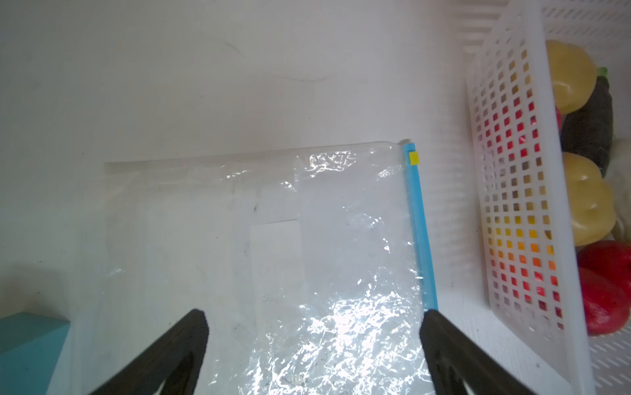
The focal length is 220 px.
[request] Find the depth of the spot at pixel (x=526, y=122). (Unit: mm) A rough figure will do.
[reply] Its depth is about 191 millimetres.
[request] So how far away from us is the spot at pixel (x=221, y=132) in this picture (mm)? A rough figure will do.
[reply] The depth is 234 millimetres.
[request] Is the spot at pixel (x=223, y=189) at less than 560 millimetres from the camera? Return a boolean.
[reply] True
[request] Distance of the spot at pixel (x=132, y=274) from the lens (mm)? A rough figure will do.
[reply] Maybe 210 millimetres.
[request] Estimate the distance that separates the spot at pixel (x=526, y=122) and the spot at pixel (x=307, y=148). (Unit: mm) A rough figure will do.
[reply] About 200 millimetres apart.
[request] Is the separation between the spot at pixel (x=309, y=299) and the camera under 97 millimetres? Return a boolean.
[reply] False
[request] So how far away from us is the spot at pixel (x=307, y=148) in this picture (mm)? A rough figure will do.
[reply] 242 millimetres or so.
